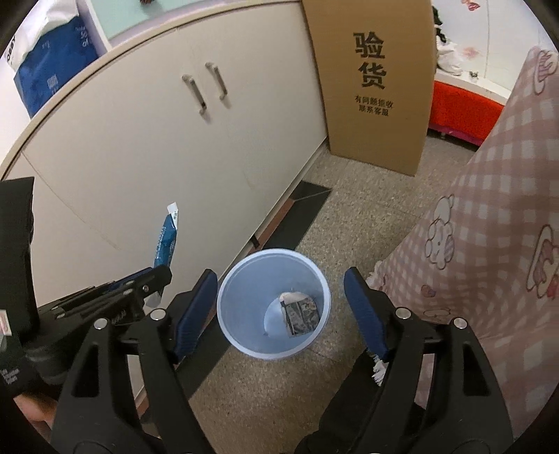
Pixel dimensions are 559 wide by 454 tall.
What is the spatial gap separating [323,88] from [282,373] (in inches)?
40.27

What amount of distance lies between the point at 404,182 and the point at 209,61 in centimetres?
84.6

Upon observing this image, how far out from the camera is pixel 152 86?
11.98 inches

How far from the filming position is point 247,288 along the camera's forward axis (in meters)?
0.532

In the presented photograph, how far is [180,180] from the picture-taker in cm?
44.7

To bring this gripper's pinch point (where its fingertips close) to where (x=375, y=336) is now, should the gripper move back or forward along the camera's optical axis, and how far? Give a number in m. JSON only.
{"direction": "back", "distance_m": 0.062}

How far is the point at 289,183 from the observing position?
84.6cm

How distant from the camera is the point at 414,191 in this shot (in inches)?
30.51

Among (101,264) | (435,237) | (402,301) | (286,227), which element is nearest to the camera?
(435,237)

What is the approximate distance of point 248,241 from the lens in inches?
30.07

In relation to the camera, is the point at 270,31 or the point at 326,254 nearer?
the point at 270,31

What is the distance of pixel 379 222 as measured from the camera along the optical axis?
74.0cm

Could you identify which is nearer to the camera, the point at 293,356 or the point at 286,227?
the point at 293,356

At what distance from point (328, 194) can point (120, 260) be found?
30.27 inches

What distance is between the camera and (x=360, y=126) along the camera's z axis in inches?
31.63

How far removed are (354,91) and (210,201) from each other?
2.131 feet

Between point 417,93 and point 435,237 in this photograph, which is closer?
point 435,237

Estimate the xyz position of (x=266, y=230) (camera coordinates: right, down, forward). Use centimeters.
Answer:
(-5.6, 5.9, 82.6)

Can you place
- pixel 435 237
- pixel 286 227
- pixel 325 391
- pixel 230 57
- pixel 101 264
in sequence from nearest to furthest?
pixel 435 237
pixel 101 264
pixel 230 57
pixel 325 391
pixel 286 227

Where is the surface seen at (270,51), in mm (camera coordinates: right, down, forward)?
(-32, -484, 502)

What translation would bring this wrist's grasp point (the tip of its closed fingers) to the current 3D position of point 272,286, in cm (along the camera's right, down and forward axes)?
(-2.5, 16.8, 46.6)

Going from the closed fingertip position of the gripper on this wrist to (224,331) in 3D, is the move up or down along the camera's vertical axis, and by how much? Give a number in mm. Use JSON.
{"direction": "down", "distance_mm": 207}

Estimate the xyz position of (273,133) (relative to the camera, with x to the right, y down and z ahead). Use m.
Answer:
(-0.025, -0.263, 0.662)

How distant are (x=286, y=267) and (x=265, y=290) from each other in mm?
124

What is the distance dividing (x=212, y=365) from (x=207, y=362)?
22 millimetres

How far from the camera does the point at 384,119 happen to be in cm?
71.0

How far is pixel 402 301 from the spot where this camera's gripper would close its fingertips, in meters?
0.252
